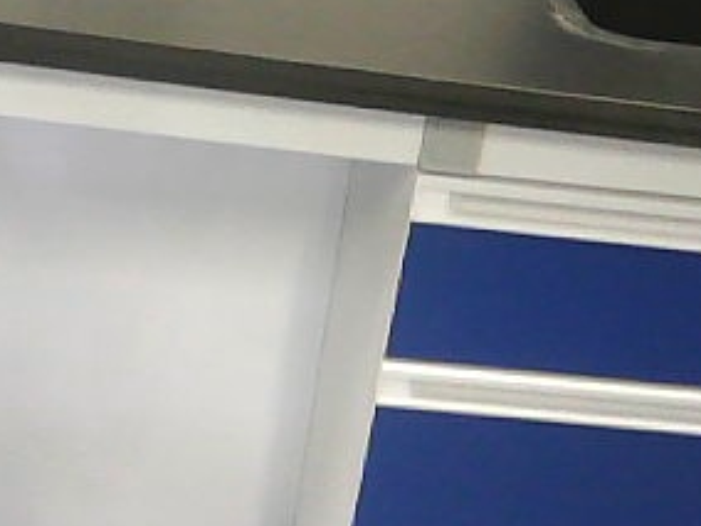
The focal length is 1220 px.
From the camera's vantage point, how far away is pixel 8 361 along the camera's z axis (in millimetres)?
1246

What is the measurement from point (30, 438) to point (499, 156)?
70.8 centimetres

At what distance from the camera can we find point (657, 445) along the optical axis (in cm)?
90.9

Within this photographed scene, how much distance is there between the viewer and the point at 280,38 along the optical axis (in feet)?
2.569

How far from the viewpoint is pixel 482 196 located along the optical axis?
32.08 inches

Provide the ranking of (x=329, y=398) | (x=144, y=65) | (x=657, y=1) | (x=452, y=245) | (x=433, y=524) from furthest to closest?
(x=657, y=1), (x=329, y=398), (x=433, y=524), (x=452, y=245), (x=144, y=65)

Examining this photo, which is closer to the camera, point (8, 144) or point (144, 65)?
point (144, 65)

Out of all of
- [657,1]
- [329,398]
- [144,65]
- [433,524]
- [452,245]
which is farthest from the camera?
[657,1]

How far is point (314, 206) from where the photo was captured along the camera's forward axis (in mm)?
1181

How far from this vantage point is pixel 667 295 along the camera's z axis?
0.855 meters

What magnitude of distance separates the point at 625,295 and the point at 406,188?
6.76 inches

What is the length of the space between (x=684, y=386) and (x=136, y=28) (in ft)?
1.515

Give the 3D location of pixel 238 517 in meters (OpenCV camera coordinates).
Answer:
(-0.125, 0.285, 1.347)

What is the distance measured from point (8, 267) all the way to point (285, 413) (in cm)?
32.0

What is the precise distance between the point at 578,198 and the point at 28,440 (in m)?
0.724

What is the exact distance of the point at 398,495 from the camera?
91.0 cm

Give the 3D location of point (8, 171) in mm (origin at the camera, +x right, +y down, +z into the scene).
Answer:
(-320, -85, 1152)

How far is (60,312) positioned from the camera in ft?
4.011

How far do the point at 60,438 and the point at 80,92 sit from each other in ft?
2.066

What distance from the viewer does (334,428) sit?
107.6 centimetres

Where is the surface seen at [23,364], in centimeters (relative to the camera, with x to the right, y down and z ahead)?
(-33.6, 10.4, 124.8)

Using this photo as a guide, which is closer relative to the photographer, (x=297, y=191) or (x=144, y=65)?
(x=144, y=65)

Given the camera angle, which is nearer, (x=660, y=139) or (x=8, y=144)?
(x=660, y=139)
